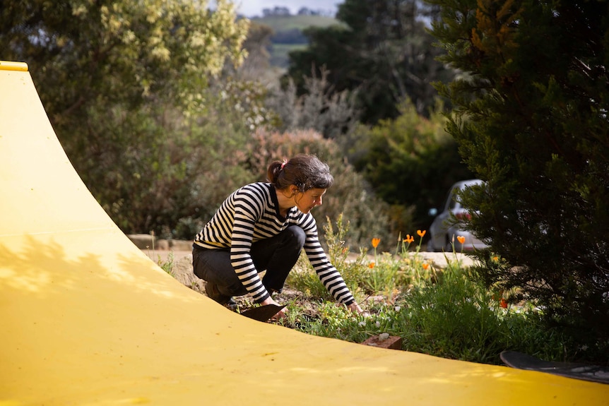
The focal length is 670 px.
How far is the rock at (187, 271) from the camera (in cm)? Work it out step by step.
Endpoints: (185, 255), (202, 293)
Actual span ~ 36.1 cm
Apparent span = sqrt((202 - 185)**2 + (293 - 255)**2) = 42 px
Depth = focal length * actual span / apparent span = 670 * 36.1 / 42 = 575.9 cm
